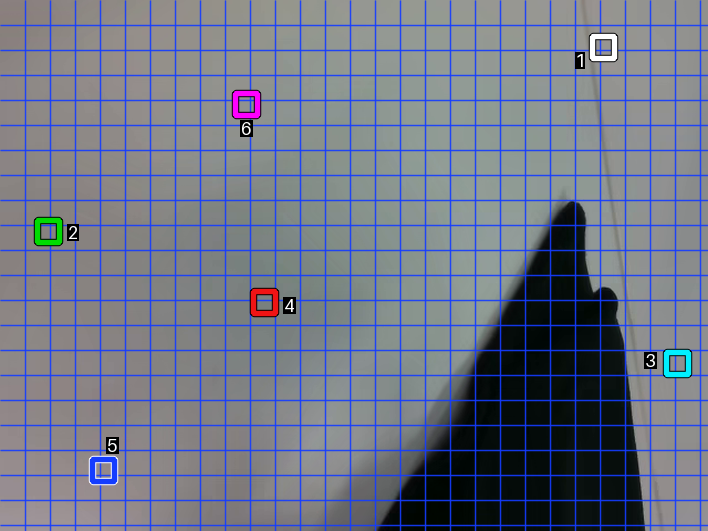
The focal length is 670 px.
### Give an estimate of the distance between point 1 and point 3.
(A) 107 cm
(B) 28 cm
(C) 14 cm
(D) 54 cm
(B) 28 cm

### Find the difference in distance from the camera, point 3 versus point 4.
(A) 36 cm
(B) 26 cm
(A) 36 cm

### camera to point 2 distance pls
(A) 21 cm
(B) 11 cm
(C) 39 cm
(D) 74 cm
(B) 11 cm

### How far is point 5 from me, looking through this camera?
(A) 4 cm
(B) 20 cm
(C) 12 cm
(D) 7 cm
(C) 12 cm

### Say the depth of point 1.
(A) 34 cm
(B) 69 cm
(A) 34 cm

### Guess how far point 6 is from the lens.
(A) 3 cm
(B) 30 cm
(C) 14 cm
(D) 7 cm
(C) 14 cm

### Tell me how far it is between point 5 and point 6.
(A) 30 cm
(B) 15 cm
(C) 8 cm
(C) 8 cm

